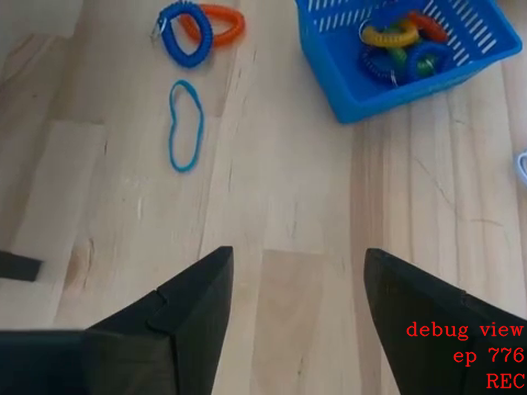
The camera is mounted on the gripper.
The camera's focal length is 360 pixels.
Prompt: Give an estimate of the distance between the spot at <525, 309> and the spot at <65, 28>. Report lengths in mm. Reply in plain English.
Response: Just about 444 mm.

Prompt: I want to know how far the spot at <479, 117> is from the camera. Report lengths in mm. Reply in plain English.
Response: Around 314 mm.

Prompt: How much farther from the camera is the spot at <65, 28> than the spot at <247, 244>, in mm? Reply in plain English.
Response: Something like 44 mm.

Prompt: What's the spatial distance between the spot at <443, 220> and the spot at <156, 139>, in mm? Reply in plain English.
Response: Roughly 241 mm in a straight line.

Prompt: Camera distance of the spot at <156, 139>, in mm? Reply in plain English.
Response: Looks like 289 mm.

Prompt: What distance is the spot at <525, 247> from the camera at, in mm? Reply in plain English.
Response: About 282 mm from the camera.

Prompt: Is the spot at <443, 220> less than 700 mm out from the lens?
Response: yes

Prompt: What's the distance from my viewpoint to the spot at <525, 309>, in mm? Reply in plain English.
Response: Somewhere near 268 mm.

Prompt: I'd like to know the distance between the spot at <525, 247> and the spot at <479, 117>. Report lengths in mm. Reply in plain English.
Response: About 118 mm apart.

